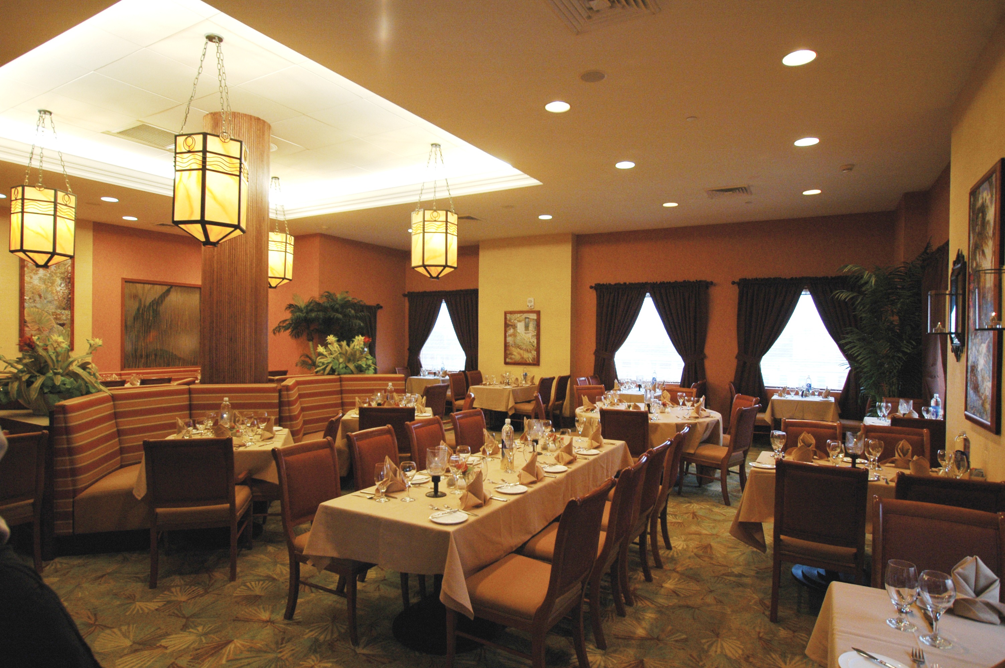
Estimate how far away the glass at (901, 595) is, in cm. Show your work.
Edges: (901, 559), (901, 630)
Physical span ≈ 20.8 cm
Span in pixels = 630 - 559 = 71 px
Focal length ≈ 530 px
Depth = focal length * physical span / span in pixels = 530 * 20.8 / 71 = 155.3 cm
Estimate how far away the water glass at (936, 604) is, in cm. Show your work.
Edges: (936, 570), (938, 648)
Physical span ≈ 21.6 cm
Span in pixels = sqrt((938 - 936)^2 + (648 - 570)^2) = 78 px
Depth = focal length * physical span / span in pixels = 530 * 21.6 / 78 = 146.8 cm
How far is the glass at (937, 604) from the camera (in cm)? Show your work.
Edges: (937, 571), (937, 648)
Physical span ≈ 21.4 cm
Span in pixels = 648 - 571 = 77 px
Depth = focal length * physical span / span in pixels = 530 * 21.4 / 77 = 147.3 cm
